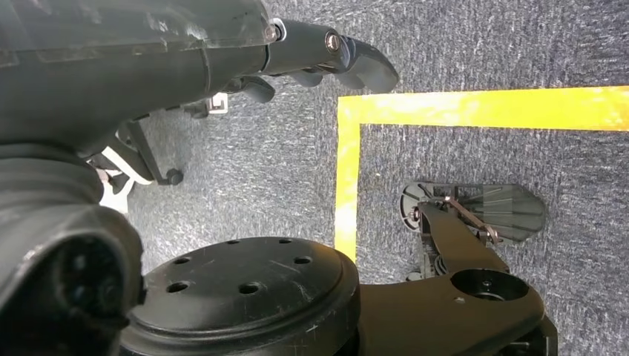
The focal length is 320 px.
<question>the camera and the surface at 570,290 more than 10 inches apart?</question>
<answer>yes</answer>
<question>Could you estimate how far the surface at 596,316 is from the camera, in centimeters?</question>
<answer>about 41.6 centimeters</answer>
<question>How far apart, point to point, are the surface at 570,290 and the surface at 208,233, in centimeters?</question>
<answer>about 90.1 centimeters</answer>
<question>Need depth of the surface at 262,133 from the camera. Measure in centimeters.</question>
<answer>about 79.5 centimeters</answer>
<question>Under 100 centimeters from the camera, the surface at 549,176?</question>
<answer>yes</answer>
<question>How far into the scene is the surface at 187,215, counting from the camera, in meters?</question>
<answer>about 1.082 meters</answer>
